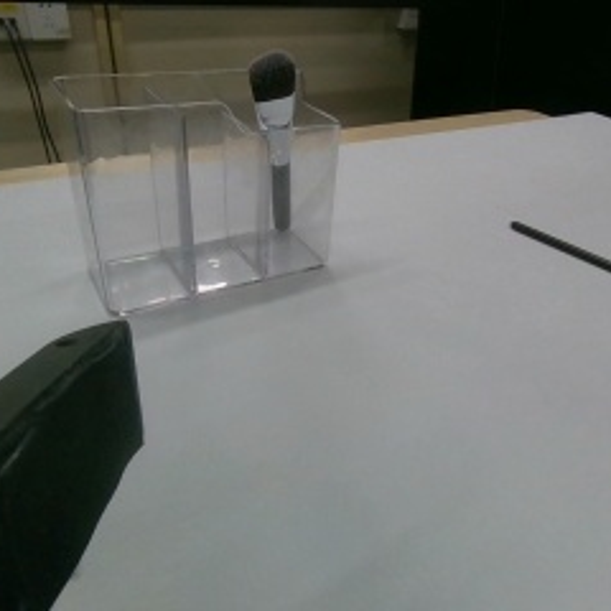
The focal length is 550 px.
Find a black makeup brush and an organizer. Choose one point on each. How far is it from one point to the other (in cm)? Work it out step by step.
Black makeup brush: pixel (273, 72), depth ≈ 23.8 cm
Organizer: pixel (171, 169), depth ≈ 24.7 cm
Difference in the image plane ≈ 6.1 cm
Depth difference = 24.7 - 23.8 = 0.9 cm
Total distance = sqrt(difference in the image plane^2 + depth difference^2) = sqrt(6.1^2 + 0.9^2) = 6.2 cm
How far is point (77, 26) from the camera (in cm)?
127.3
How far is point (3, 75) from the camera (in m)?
1.230
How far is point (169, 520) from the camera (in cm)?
18.4
